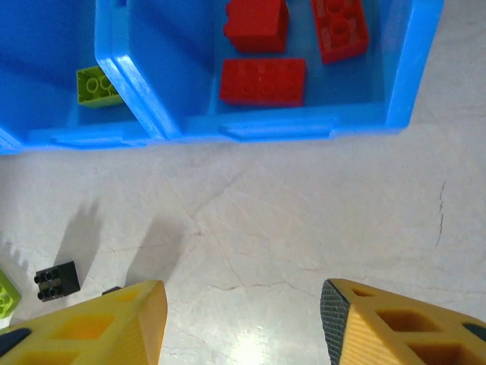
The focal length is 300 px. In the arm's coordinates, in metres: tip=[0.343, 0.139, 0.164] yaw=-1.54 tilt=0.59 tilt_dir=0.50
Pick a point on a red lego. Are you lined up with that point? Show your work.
Red lego: at (257, 26)
Spot straight below the gripper: (298, 237)
Error right in the image ≈ -0.021 m
Error up in the image ≈ 0.156 m
Image right, in the arm's axes = (cos(yaw), sin(yaw)) = (cos(-1.54), sin(-1.54)) = (0.031, -1.000)
Image up, in the arm's axes = (-sin(yaw), cos(yaw)) = (1.000, 0.031)
Move = error right * image right + error up * image up = -0.021 * (0.031, -1.000) + 0.156 * (1.000, 0.031) = (0.155, 0.026) m
Target = tip + move = (0.343, 0.139) + (0.155, 0.026) = (0.498, 0.165) m
Length of the move = sqrt(0.155^2 + 0.026^2) = 0.157 m
Lined up (within 0.02 m)? 0.157 >= 0.02, so no
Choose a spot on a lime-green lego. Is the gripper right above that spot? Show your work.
Lime-green lego: at (96, 93)
Spot straight below the gripper: (298, 237)
Error right in the image ≈ -0.176 m
Error up in the image ≈ 0.130 m
Image right, in the arm's axes = (cos(yaw), sin(yaw)) = (cos(-1.54), sin(-1.54)) = (0.031, -1.000)
Image up, in the arm's axes = (-sin(yaw), cos(yaw)) = (1.000, 0.031)
Move = error right * image right + error up * image up = -0.176 * (0.031, -1.000) + 0.130 * (1.000, 0.031) = (0.125, 0.180) m
Target = tip + move = (0.343, 0.139) + (0.125, 0.180) = (0.468, 0.319) m
Length of the move = sqrt(0.125^2 + 0.180^2) = 0.219 m
Lined up (within 0.02 m)? 0.219 >= 0.02, so no
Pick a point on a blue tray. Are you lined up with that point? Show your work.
Blue tray: at (161, 49)
Spot straight below the gripper: (298, 237)
Error right in the image ≈ -0.070 m
Error up in the image ≈ 0.122 m
Image right, in the arm's axes = (cos(yaw), sin(yaw)) = (cos(-1.54), sin(-1.54)) = (0.031, -1.000)
Image up, in the arm's axes = (-sin(yaw), cos(yaw)) = (1.000, 0.031)
Move = error right * image right + error up * image up = -0.070 * (0.031, -1.000) + 0.122 * (1.000, 0.031) = (0.120, 0.074) m
Target = tip + move = (0.343, 0.139) + (0.120, 0.074) = (0.463, 0.213) m
Length of the move = sqrt(0.120^2 + 0.074^2) = 0.141 m
Lined up (within 0.02 m)? 0.141 >= 0.02, so no
